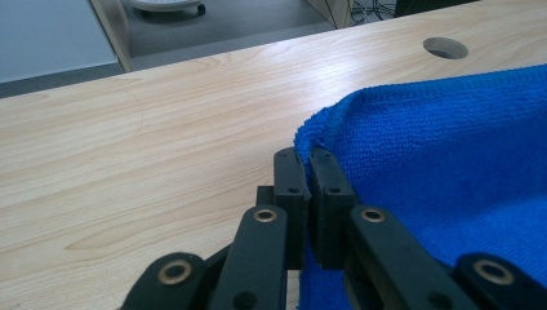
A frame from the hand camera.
Work out how far the surface at (512, 242) is from the camera's viewpoint. Tell me briefly.
Answer:
Estimated at 17.3 centimetres.
I need the actual distance from the surface at (194, 173) to the surface at (265, 138), not the on-screen one. Tell me briefly.
Answer:
Somewhere around 6.2 centimetres.
Distance of the surface at (194, 173) from the lens? Tell me briefly.
Answer:
About 20.7 centimetres.
Please report the distance between the lens and the surface at (97, 13). Tell me briefly.
Answer:
About 108.9 centimetres.
distance camera the surface at (203, 215)
Tell me briefly.
Answer:
Its depth is about 18.4 centimetres.
Find the distance between the surface at (292, 35) and the camera. Tell me briefly.
Answer:
It's 151.6 centimetres away.
Which of the two, the surface at (472, 190) or the surface at (265, 138), is further from the camera? Tell me briefly.
Answer:
That's the surface at (265, 138).
